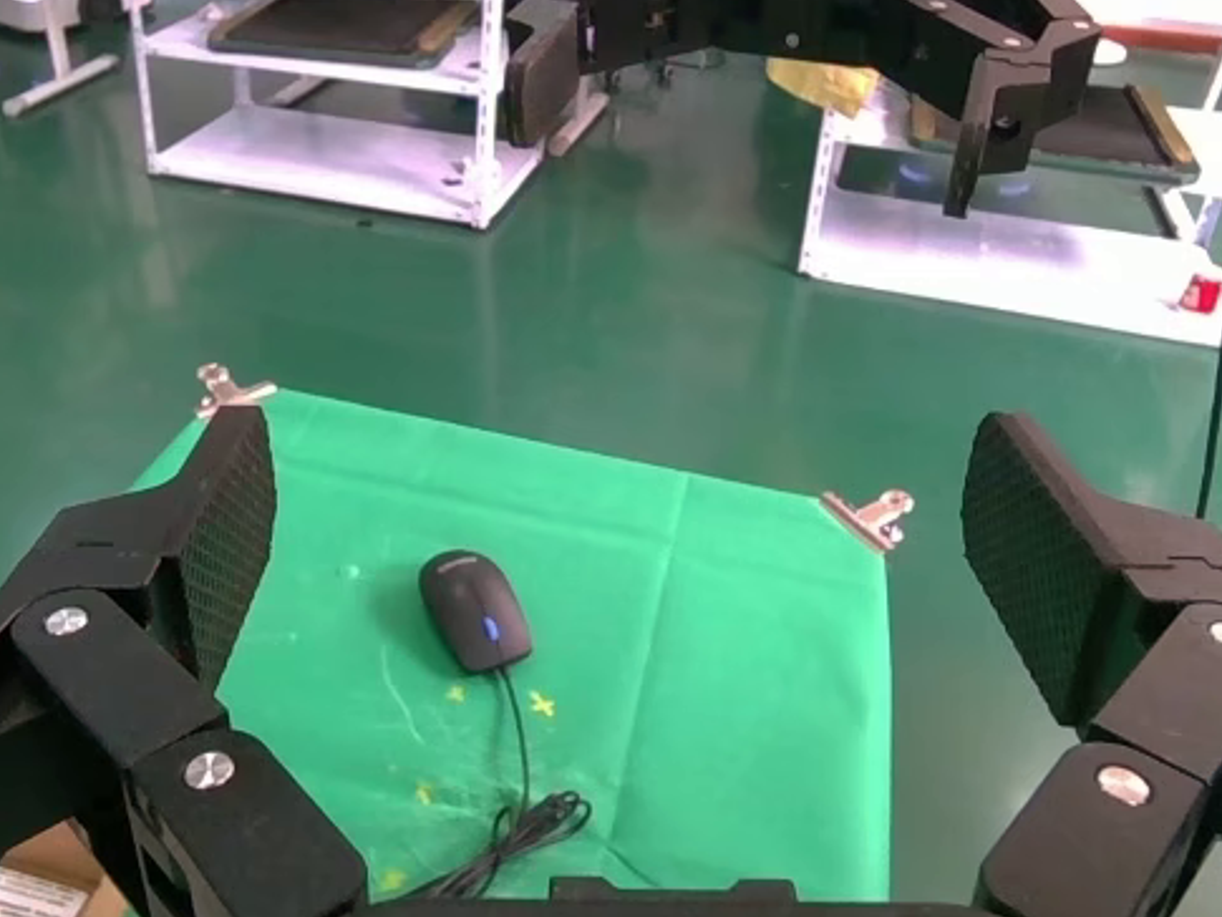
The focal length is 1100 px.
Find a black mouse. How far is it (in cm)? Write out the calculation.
Location: (472, 600)
Endpoints: (446, 553), (503, 666)
Size in pixels = sqrt((503 - 446)^2 + (666 - 553)^2) = 127 px
True size: about 8.8 cm
Depth = focal length * true size / size in pixels = 1100 * 8.8 / 127 = 76.2 cm
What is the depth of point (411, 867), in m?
0.606
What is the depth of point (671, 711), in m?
0.712
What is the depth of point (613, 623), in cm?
77.2
